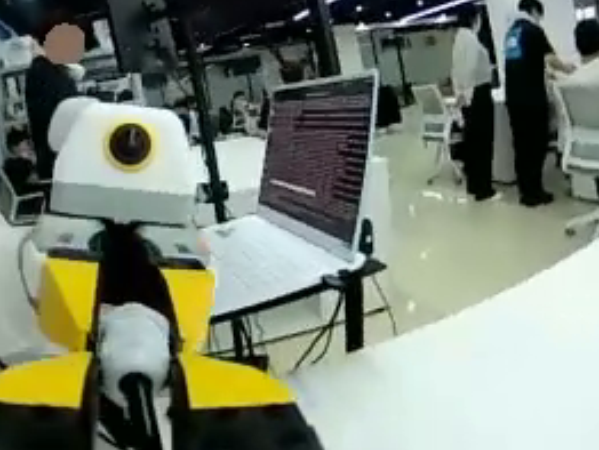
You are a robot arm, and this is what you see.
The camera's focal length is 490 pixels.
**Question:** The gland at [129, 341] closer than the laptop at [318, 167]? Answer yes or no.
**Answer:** Yes

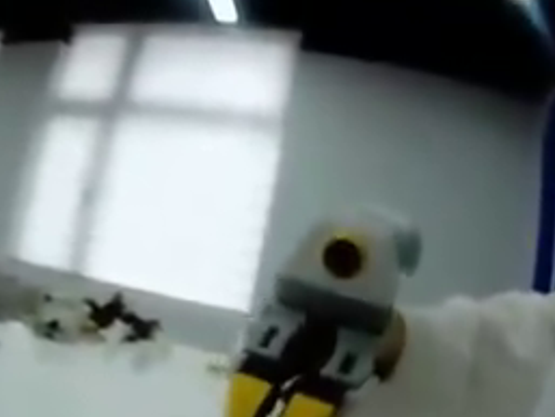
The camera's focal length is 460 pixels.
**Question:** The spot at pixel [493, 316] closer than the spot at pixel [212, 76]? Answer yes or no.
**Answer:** Yes

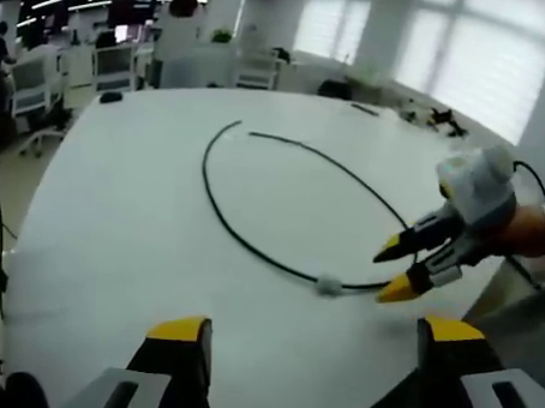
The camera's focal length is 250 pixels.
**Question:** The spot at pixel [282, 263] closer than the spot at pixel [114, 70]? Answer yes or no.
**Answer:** Yes

